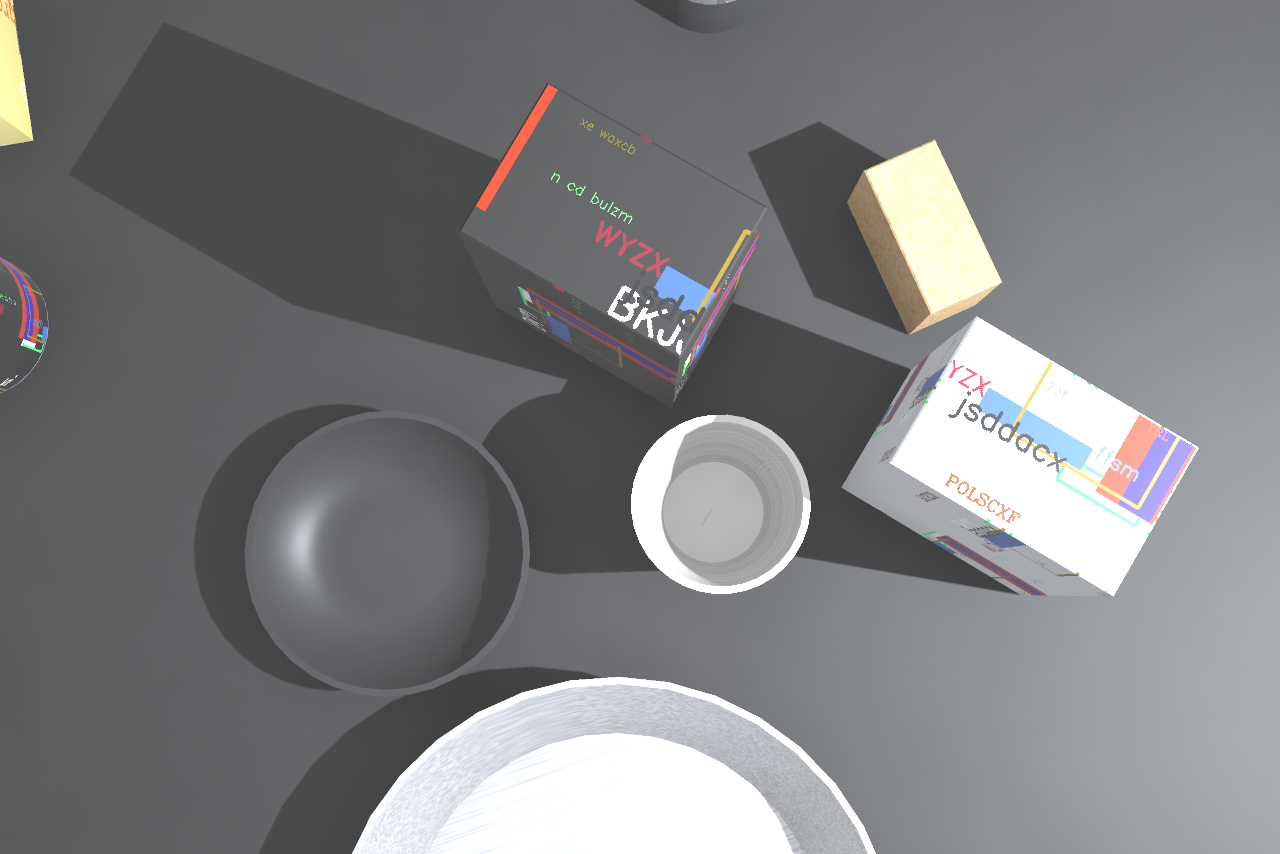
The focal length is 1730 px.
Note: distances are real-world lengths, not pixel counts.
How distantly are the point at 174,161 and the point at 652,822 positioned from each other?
374mm

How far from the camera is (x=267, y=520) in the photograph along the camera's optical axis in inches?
30.22

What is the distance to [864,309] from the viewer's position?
0.80 m

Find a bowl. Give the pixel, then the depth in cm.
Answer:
[387,553], 78.3 cm

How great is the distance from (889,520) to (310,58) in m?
0.34

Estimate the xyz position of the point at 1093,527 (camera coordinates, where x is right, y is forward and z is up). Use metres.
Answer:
(0.166, 0.633, -0.037)

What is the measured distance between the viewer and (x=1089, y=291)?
798 millimetres

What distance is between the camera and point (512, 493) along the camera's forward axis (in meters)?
0.76

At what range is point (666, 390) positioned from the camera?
2.423 feet

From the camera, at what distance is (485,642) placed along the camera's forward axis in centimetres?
75.9

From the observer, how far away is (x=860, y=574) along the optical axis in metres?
0.79

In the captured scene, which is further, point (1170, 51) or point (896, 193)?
point (1170, 51)

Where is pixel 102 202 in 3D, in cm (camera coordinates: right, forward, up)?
(-24.9, 80.2, 10.4)

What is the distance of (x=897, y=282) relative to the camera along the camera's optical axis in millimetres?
771

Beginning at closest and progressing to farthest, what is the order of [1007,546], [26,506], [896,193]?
[1007,546], [896,193], [26,506]

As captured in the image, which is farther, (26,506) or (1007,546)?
(26,506)

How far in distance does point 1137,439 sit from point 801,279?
20.8 cm

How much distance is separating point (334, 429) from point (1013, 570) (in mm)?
300
